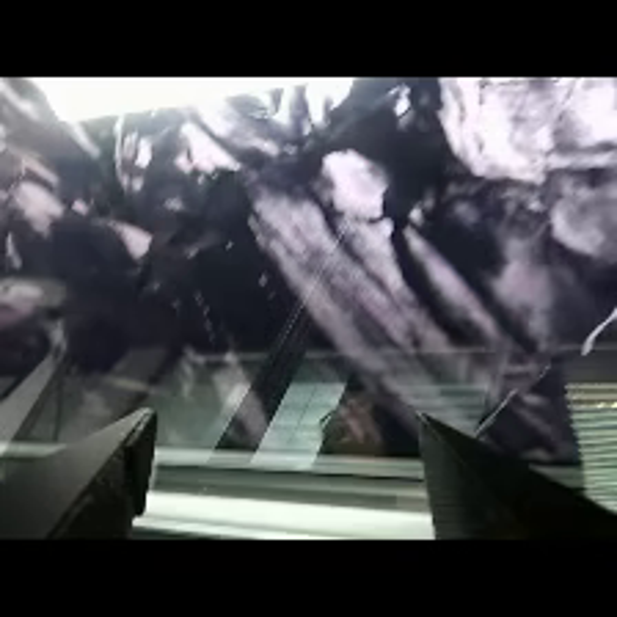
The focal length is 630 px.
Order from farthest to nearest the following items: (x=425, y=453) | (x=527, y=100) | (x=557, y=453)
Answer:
(x=557, y=453) → (x=527, y=100) → (x=425, y=453)

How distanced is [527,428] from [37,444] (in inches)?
13.75

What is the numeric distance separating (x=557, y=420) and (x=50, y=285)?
0.948ft

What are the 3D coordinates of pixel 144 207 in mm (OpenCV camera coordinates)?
(-62, -68, 319)

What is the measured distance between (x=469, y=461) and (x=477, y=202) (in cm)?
16.1

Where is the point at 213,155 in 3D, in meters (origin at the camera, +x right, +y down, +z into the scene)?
(-0.025, -0.086, 0.289)

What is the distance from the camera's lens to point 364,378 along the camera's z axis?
1.123 ft

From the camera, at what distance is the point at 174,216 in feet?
1.038

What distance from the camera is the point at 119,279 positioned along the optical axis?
1.161ft

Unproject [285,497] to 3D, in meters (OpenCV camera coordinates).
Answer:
(0.011, 0.105, 0.428)

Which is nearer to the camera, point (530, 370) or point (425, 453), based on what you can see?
point (425, 453)

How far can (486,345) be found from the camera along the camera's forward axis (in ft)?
1.001

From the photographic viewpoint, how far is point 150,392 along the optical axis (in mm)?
407

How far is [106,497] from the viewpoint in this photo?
0.433 feet

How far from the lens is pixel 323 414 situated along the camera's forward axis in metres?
0.369

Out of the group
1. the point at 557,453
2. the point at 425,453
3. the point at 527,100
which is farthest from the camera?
the point at 557,453

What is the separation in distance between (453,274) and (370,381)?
0.266 feet

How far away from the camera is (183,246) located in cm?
32.6

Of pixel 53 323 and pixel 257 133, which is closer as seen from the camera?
pixel 257 133

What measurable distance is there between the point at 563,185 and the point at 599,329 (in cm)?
7.1

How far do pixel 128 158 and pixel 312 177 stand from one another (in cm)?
9.2

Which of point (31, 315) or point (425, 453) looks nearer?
point (425, 453)

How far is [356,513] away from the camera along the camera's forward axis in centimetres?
40.9
